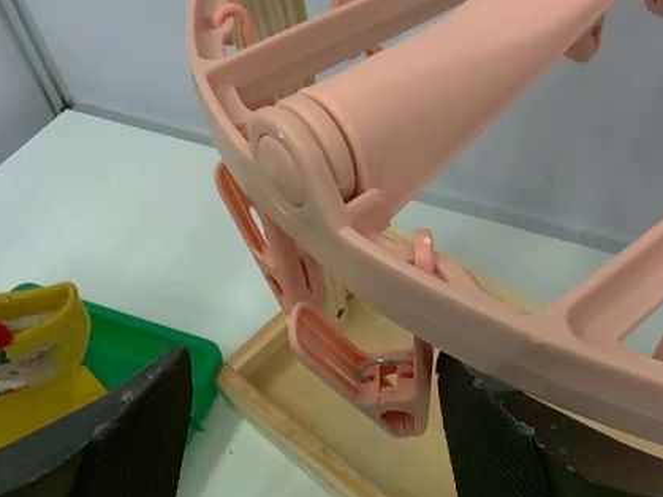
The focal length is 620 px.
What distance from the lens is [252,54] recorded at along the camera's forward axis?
16.8 cm

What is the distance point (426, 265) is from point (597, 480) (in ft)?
0.178

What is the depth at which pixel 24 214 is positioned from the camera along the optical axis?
0.786 meters

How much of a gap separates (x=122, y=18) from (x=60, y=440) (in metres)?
0.805

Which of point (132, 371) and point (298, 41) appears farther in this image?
point (132, 371)

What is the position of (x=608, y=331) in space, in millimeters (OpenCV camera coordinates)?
(47, 14, 105)

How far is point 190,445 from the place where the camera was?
54.5cm

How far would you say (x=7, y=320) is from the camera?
20.6 centimetres

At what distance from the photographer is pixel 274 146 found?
0.122 metres

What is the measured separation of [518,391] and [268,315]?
1.761ft

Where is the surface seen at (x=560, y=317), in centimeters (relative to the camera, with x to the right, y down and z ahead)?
(3.9, 1.2, 10.4)

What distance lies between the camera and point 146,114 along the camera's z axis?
90.4cm

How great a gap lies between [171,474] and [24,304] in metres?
0.113

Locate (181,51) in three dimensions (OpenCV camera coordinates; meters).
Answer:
(-0.189, -0.246, 0.782)

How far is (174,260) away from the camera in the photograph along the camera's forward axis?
27.68 inches

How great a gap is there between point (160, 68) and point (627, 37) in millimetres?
563

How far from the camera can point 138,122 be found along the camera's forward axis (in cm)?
90.7

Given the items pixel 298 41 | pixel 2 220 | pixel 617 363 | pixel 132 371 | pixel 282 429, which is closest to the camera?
pixel 617 363

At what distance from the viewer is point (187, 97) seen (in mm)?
838

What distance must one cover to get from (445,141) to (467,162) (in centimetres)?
58.4

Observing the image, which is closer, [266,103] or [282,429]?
[266,103]

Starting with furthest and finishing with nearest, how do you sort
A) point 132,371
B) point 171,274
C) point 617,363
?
point 171,274 → point 132,371 → point 617,363

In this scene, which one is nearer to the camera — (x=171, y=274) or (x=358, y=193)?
(x=358, y=193)
